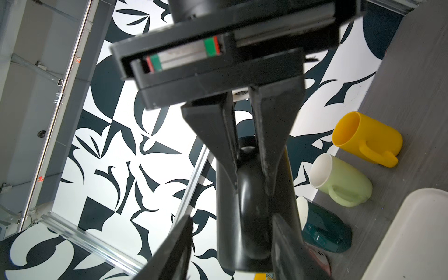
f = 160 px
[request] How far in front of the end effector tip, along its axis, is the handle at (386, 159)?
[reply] ~6.7in
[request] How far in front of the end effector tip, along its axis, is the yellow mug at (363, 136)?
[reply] ~8.2in
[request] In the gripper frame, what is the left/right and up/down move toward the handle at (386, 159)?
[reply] 11.4in right / 3.2in down
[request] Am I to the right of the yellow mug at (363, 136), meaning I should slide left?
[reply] no
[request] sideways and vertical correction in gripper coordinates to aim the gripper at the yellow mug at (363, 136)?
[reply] 10.5in right / 2.2in down
